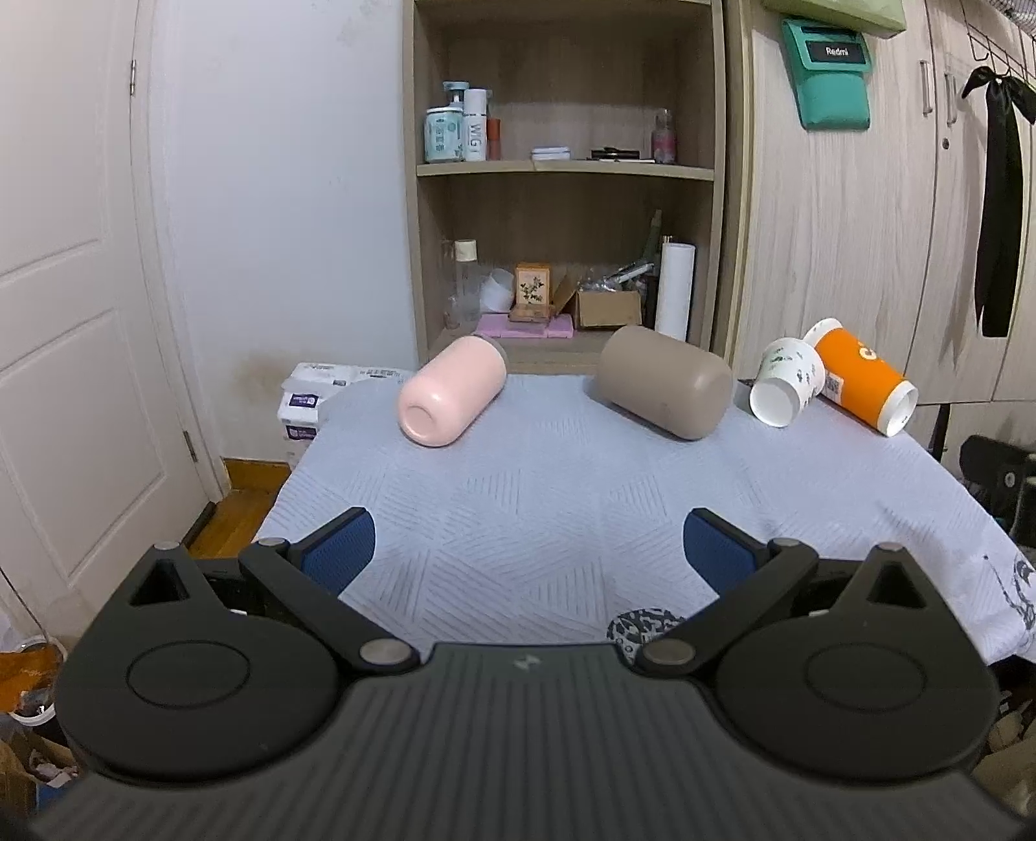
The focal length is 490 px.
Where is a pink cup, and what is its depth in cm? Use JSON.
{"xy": [450, 401], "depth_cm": 36.7}
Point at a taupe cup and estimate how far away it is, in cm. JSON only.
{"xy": [664, 382], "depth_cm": 37.8}
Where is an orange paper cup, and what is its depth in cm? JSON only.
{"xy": [862, 377], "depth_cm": 40.4}
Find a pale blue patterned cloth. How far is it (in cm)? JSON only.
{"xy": [551, 492], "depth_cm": 33.6}
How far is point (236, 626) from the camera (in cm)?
5.9
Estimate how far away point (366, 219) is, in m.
1.038
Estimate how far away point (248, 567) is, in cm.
7.8
